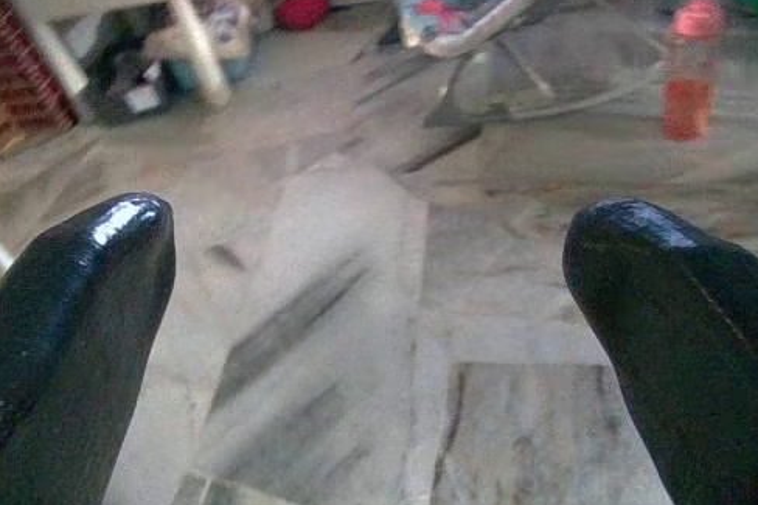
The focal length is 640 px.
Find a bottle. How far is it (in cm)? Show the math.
Position in the image: (699, 22)
Edges: (667, 61), (718, 67)
Apparent span = sqrt((718 - 667)^2 + (67 - 61)^2) = 51 px
Real span ≈ 8.3 cm
Distance from the camera = focal length * real span / apparent span = 640 * 8.3 / 51 = 104.2 cm
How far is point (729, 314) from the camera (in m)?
0.066
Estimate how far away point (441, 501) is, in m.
0.812
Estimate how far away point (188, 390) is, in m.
1.029
